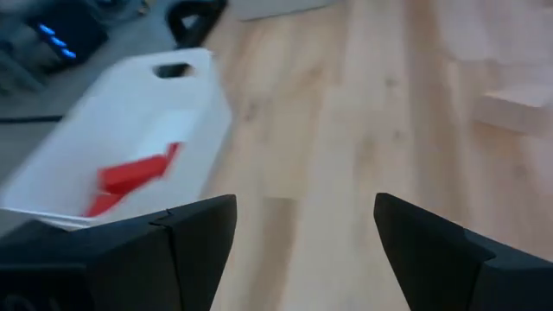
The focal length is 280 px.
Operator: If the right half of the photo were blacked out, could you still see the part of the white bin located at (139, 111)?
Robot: yes
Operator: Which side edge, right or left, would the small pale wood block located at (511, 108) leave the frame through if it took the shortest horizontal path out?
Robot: right
